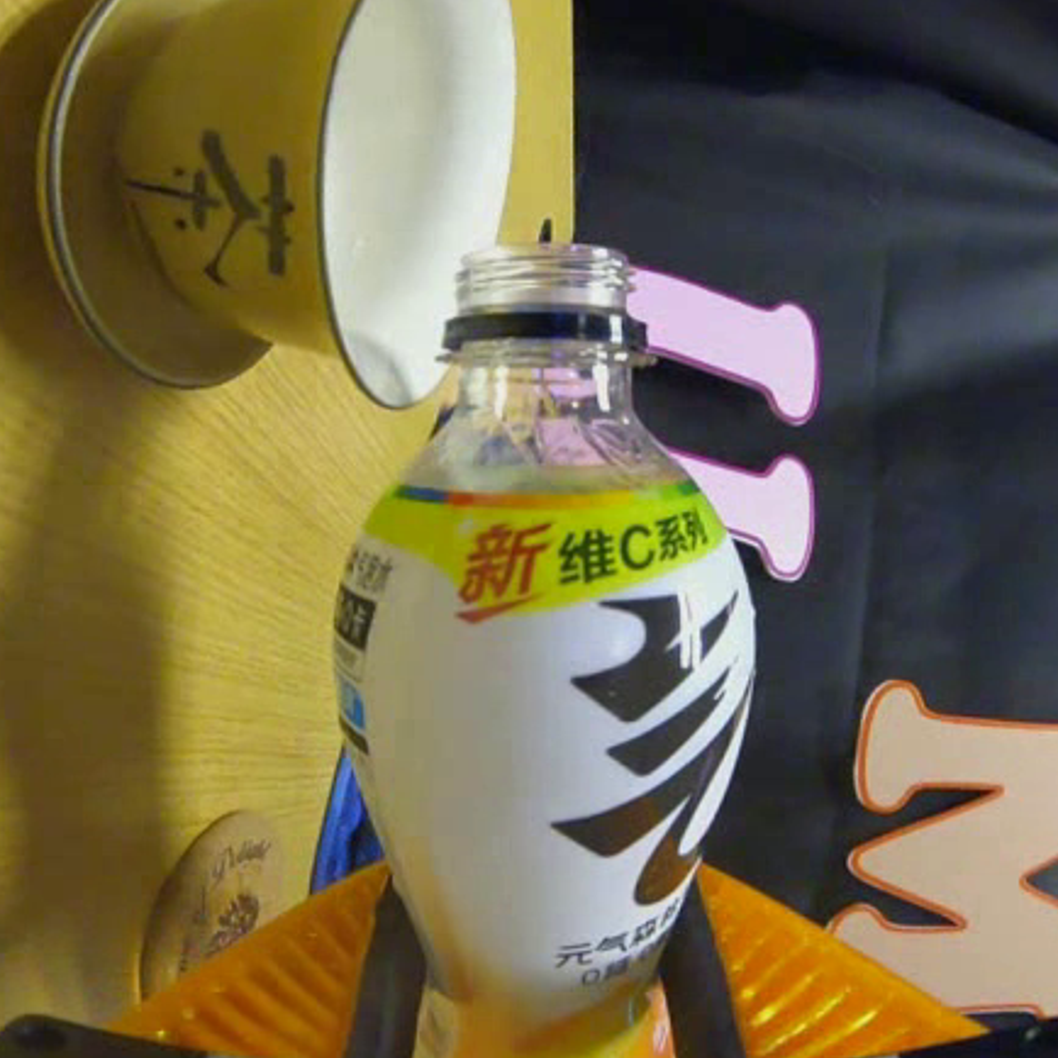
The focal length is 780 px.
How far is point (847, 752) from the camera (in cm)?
61.8
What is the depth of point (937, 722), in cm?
60.7
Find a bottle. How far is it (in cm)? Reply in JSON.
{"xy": [544, 617], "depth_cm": 8.5}
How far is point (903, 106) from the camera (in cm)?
62.5
